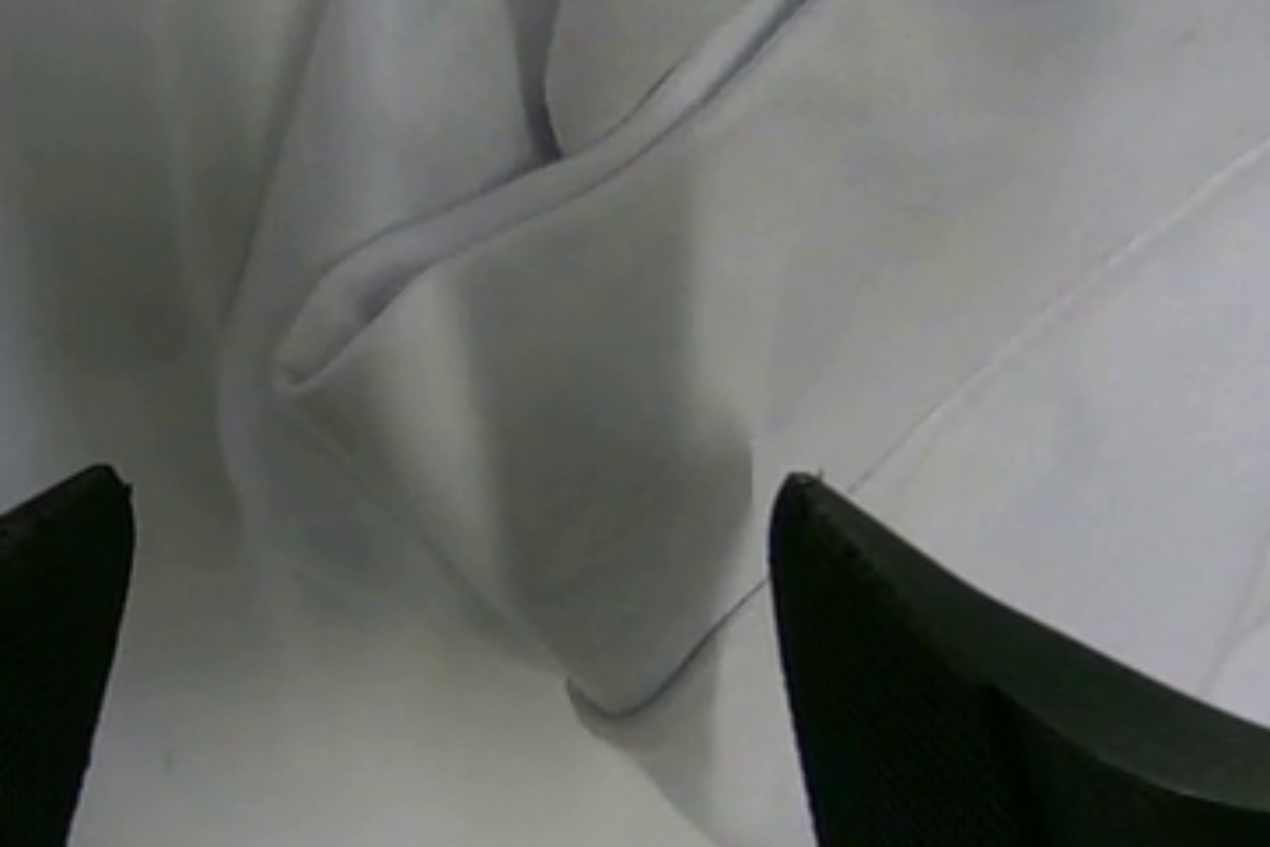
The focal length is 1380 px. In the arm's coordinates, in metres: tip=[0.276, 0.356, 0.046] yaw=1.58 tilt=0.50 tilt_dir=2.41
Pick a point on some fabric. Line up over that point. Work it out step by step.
Fabric: at (169, 43)
Where the gripper would land: (401, 418)
Gap right in the image ~ -0.020 m
Gap up in the image ~ 0.044 m
Image right, in the arm's axes = (cos(yaw), sin(yaw)) = (cos(1.58), sin(1.58)) = (-0.009, 1.000)
Image up, in the arm's axes = (-sin(yaw), cos(yaw)) = (-1.000, -0.009)
Move = gap right * image right + gap up * image up = -0.020 * (-0.009, 1.000) + 0.044 * (-1.000, -0.009) = (-0.044, -0.020) m
New position = tip + move = (0.276, 0.356) + (-0.044, -0.020) = (0.232, 0.336) m
Distance to move = sqrt((-0.044)**2 + (-0.020)**2) = 0.048 m
Lined up already (within 0.02 m)? 0.048 >= 0.02, so no
